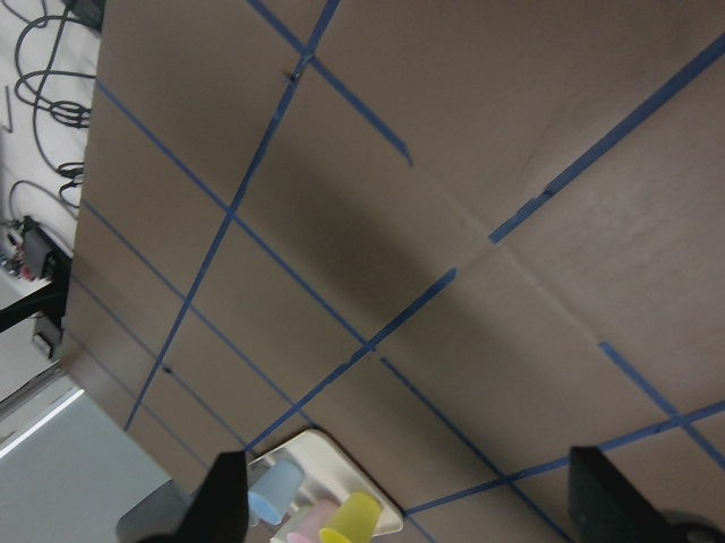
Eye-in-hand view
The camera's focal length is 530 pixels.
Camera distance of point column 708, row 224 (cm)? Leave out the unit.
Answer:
37.9
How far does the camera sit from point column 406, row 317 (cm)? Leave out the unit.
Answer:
58.8
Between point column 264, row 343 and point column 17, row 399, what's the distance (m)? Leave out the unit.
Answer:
0.907
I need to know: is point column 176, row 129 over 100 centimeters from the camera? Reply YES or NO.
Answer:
NO
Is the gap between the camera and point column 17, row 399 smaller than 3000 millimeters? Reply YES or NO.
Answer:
YES
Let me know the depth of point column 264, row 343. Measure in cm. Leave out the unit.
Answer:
76.6
